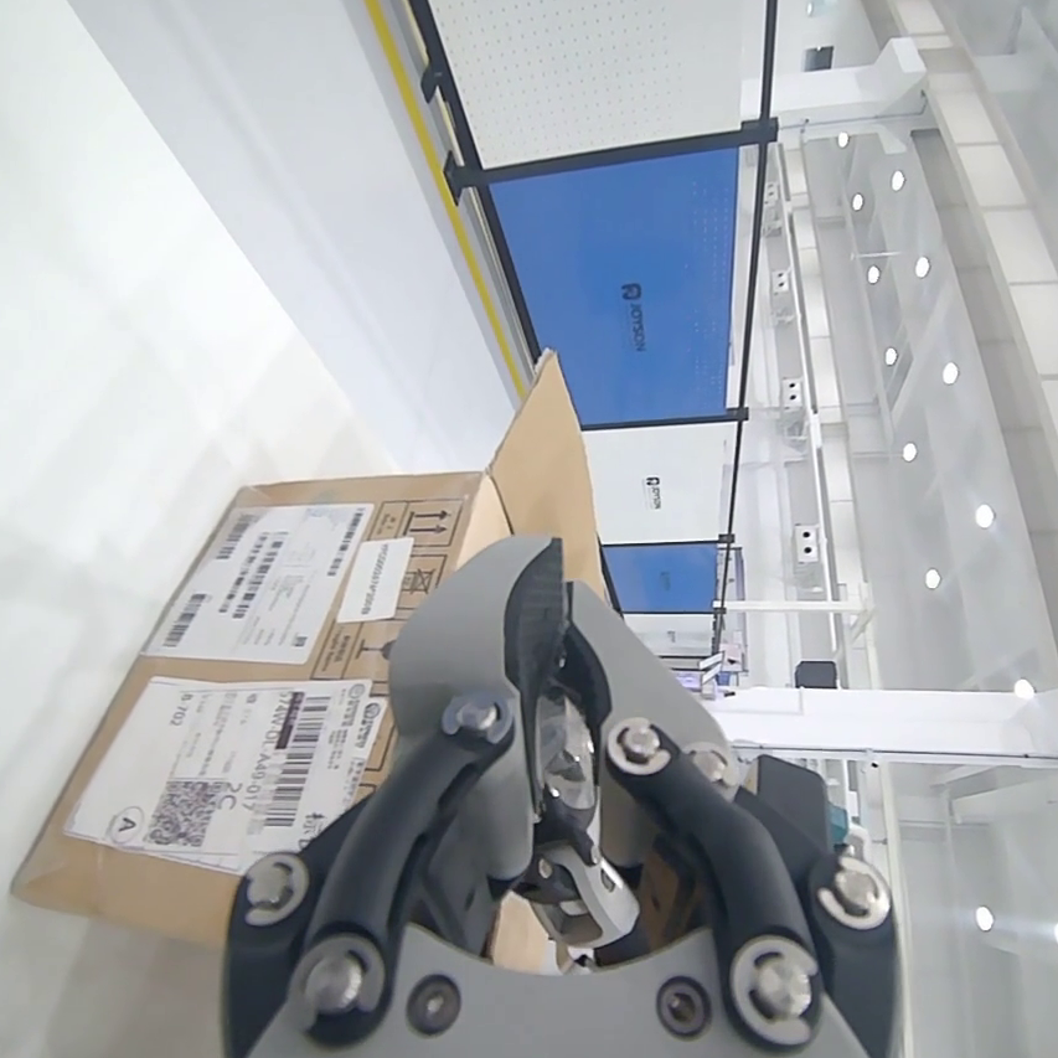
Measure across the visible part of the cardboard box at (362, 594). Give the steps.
True size ≈ 39.0 cm
Endpoints: (29, 901), (571, 403)
Size in pixels = √((571 − 29)² + (901 − 403)²) = 736 px
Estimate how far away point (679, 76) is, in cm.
182.8
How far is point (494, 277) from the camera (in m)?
2.594
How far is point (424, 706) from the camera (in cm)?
9.6
